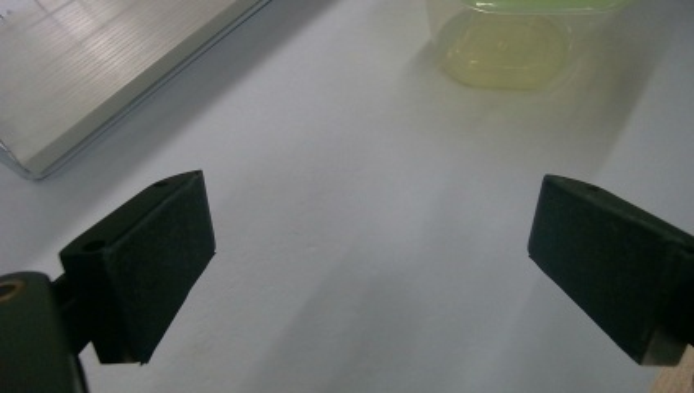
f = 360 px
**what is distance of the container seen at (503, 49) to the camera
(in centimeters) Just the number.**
19.8

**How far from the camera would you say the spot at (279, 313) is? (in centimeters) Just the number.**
14.2

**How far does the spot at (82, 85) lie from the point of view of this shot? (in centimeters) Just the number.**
20.5

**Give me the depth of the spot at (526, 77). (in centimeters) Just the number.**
18.6

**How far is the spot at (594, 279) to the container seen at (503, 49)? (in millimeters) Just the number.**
164

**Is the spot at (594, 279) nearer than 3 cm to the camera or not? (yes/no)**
No

